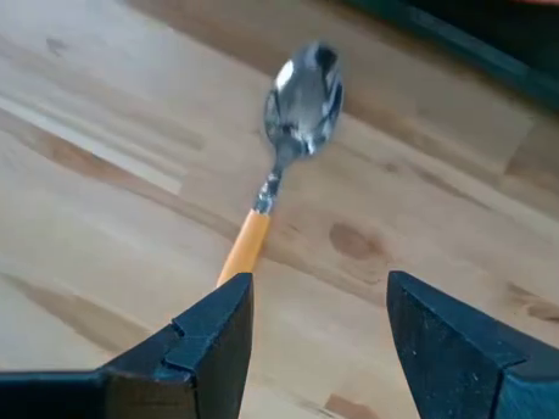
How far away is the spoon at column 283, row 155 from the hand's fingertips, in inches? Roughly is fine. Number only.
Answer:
5
